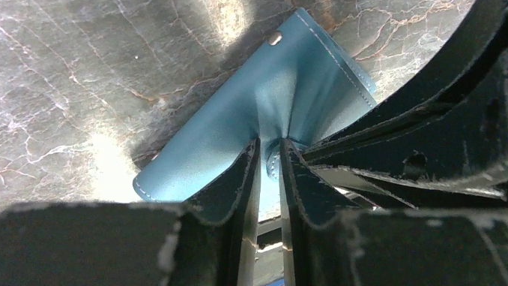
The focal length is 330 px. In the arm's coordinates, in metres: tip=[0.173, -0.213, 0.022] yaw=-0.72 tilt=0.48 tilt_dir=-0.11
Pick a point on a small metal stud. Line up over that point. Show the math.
Small metal stud: pixel (276, 37)
Going straight down, the gripper lands at: (253, 125)
Error right in the image ≈ 0.008 m
Error up in the image ≈ 0.048 m
Image right, in the arm's axes = (cos(yaw), sin(yaw)) = (cos(-0.72), sin(-0.72)) = (0.752, -0.659)
Image up, in the arm's axes = (-sin(yaw), cos(yaw)) = (0.659, 0.752)
Move = error right · image right + error up · image up = 0.008 · (0.752, -0.659) + 0.048 · (0.659, 0.752) = (0.038, 0.031) m
New position = tip + move = (0.173, -0.213) + (0.038, 0.031) = (0.211, -0.182) m
Length of the move = √(0.038² + 0.031²) = 0.049 m
Already lined up (within 0.02 m)? 0.049 ≥ 0.02, so no
